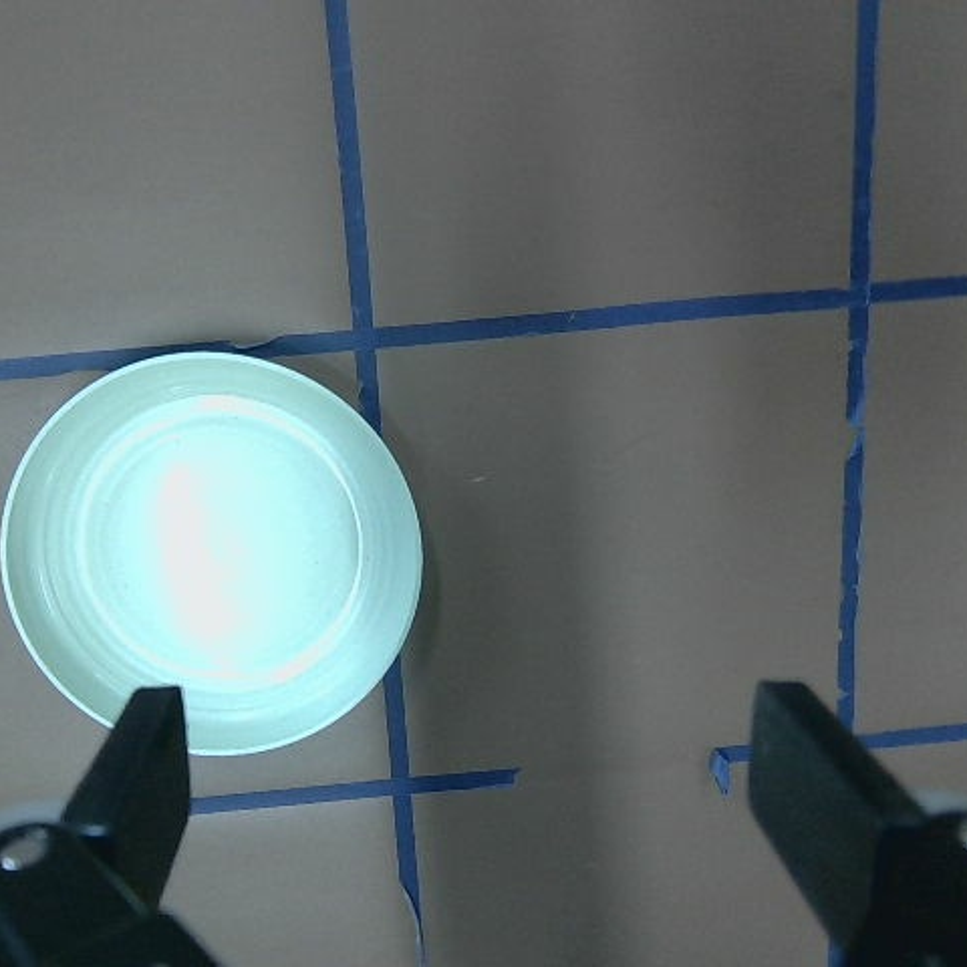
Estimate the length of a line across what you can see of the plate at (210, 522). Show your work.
Physical size ≈ 20.0 cm
Edge pixels: (10, 488), (414, 613)
Size in the image = √((414 - 10)² + (613 - 488)²) = 423 px
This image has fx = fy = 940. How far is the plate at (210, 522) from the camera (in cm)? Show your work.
Distance from the camera = focal length × physical size / size in the image = 940 × 20.0 / 423 = 44.4 cm
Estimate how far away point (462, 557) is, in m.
0.477
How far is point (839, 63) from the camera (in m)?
0.432
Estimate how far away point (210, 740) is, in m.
0.474
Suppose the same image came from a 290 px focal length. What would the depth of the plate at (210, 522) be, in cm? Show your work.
Distance from the camera = focal length × physical size / size in the image = 290 × 20.0 / 423 = 13.7 cm
